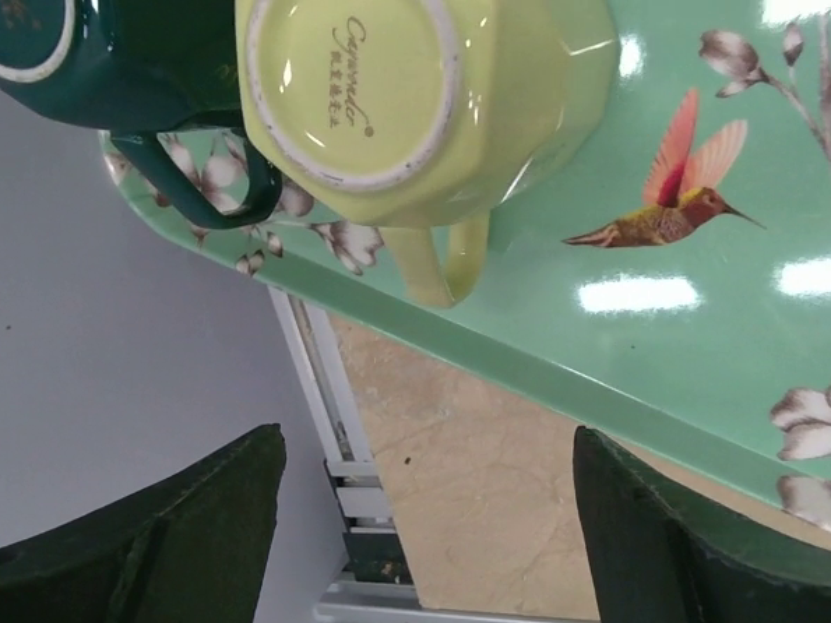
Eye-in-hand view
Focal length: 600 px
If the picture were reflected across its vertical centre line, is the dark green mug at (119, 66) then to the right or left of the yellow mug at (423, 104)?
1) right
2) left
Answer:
1
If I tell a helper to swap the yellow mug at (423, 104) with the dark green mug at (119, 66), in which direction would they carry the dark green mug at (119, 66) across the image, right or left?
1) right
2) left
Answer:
1
